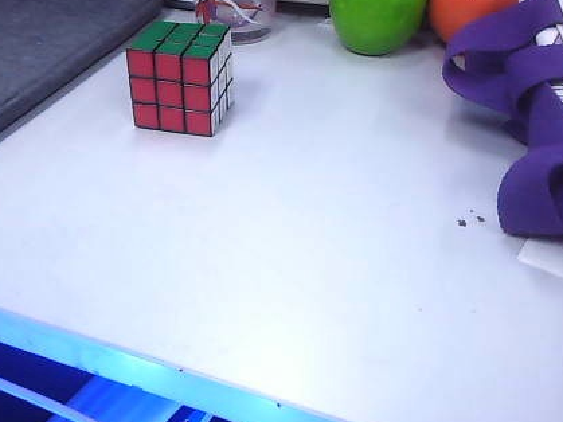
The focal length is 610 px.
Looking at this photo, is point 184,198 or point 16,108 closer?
point 184,198

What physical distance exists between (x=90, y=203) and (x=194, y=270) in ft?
0.288

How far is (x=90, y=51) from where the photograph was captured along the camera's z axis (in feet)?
1.613

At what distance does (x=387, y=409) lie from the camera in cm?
25.2

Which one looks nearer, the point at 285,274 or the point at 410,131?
the point at 285,274

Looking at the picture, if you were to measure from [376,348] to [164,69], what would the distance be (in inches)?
8.89

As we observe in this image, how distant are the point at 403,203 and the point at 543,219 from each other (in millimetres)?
77

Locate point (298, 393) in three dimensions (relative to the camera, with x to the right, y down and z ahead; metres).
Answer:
(0.007, 0.076, 0.256)

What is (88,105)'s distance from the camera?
1.472 ft

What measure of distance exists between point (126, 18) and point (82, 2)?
0.057m

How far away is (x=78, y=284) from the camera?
0.303 meters

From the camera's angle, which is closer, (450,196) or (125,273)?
(125,273)

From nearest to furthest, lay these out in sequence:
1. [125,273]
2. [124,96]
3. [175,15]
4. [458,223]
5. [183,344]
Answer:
1. [183,344]
2. [125,273]
3. [458,223]
4. [124,96]
5. [175,15]

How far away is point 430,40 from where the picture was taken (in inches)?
21.86

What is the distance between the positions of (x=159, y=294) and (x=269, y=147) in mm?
148

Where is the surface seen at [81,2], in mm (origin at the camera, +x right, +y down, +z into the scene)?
(-187, -196, 562)

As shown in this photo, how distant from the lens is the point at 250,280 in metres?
0.308

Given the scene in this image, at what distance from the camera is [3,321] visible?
28.9cm

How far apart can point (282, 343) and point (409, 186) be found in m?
0.146

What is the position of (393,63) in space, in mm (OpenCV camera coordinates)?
(93, -123, 516)

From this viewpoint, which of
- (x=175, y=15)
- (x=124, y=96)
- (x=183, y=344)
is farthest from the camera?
(x=175, y=15)

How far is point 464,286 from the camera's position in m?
0.308

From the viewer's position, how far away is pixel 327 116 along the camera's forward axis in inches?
17.49
